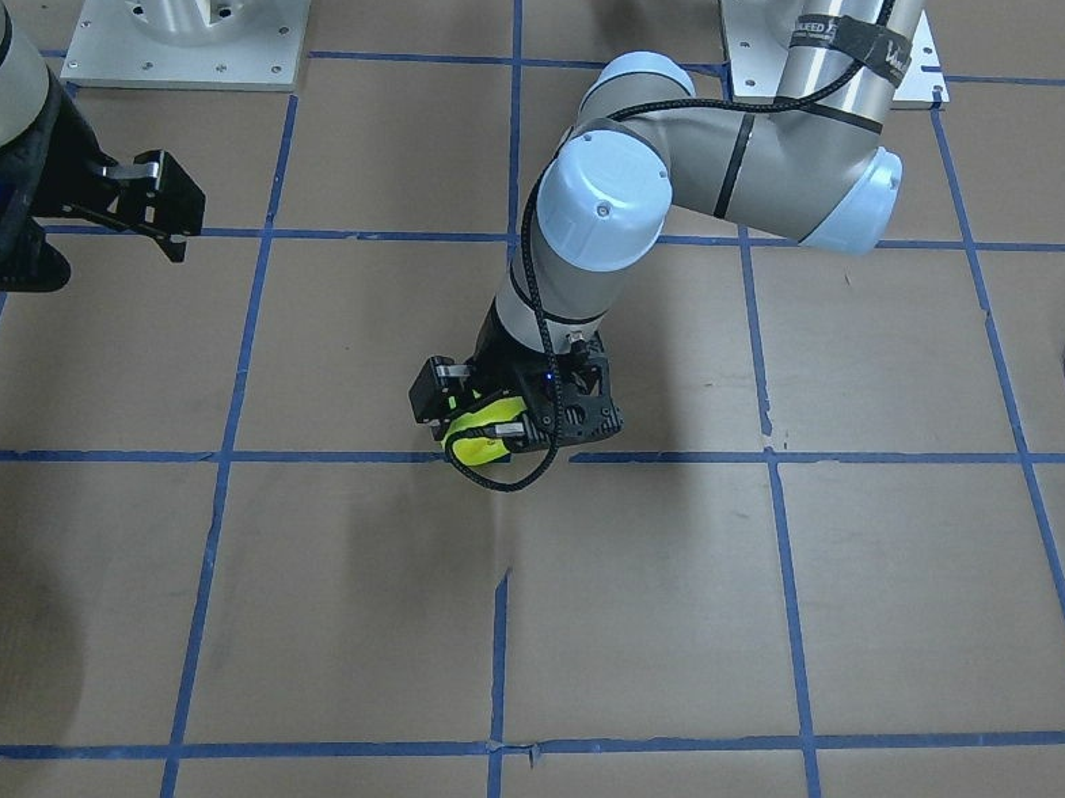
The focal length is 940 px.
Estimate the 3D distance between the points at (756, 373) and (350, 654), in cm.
44.0
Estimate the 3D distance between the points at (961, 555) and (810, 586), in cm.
14.1
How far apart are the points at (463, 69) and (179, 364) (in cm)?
45.3
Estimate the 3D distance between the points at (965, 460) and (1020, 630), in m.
0.152
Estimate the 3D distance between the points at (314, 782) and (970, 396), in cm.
66.3
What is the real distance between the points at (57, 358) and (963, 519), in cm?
84.0
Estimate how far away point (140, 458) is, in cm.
83.6
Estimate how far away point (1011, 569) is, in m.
0.827
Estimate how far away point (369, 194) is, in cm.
99.3
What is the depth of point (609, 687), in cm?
76.1
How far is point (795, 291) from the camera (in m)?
0.954
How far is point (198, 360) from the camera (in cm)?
88.9
